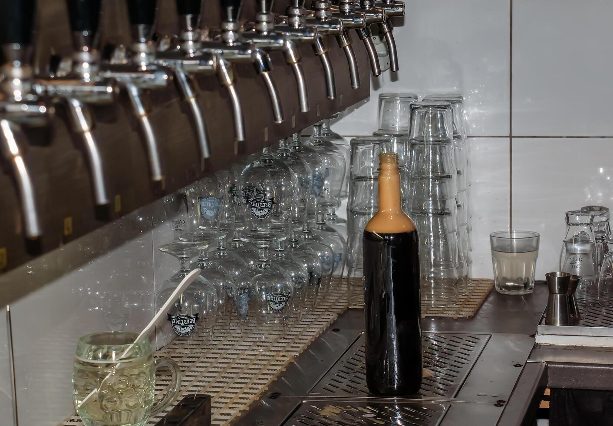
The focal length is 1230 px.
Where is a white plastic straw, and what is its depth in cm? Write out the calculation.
Position in the image: (151, 323)
Edge pixels: (78, 409), (198, 267)
Size in the image = sqrt((198 - 78)**2 + (409 - 267)**2) = 186 px
Physical size ~ 21.2 cm
Depth = focal length * physical size / size in the image = 1230 * 21.2 / 186 = 140.2 cm
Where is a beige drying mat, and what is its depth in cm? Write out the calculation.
Position in the image: (450, 312)
Edge pixels: (349, 294), (483, 299)
Size in the image = sqrt((483 - 349)**2 + (299 - 294)**2) = 134 px
Physical size ~ 21.5 cm
Depth = focal length * physical size / size in the image = 1230 * 21.5 / 134 = 197.4 cm
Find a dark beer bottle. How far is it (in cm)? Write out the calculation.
Position in the image: (391, 291)
Edge pixels: (388, 153), (393, 394)
Size in the image = sqrt((393 - 388)**2 + (394 - 153)**2) = 241 px
Physical size ~ 29.6 cm
Depth = focal length * physical size / size in the image = 1230 * 29.6 / 241 = 151.1 cm
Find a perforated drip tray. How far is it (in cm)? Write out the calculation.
Position in the image: (436, 361)
Edge pixels: (311, 389), (480, 352)
Size in the image = sqrt((480 - 311)**2 + (389 - 352)**2) = 173 px
Physical size ~ 23.5 cm
Depth = focal length * physical size / size in the image = 1230 * 23.5 / 173 = 167.1 cm
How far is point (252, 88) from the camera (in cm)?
152.4
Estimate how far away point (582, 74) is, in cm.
206.0
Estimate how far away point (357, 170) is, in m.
1.914
